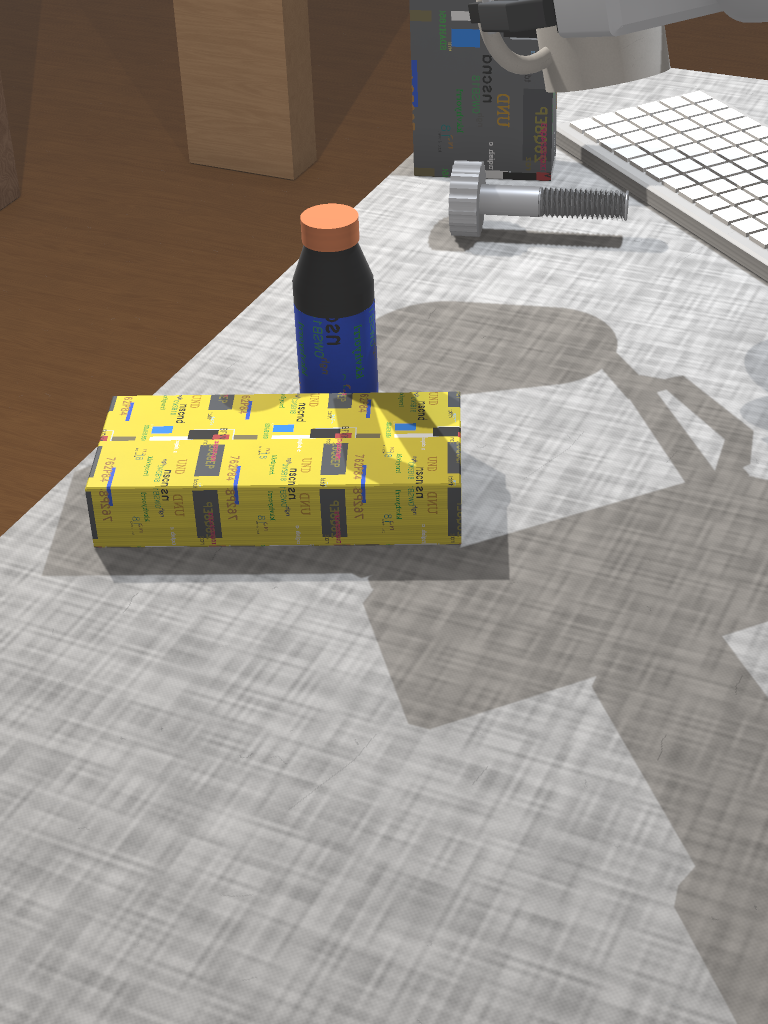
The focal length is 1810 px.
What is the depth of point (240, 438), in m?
0.909
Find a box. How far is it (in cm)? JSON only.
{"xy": [278, 470], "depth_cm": 88.3}
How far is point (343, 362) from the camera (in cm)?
95.3
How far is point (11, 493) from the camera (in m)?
2.157
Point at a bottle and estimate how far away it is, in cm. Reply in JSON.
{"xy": [334, 305], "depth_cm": 93.3}
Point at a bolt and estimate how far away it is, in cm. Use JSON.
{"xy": [519, 200], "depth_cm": 114.6}
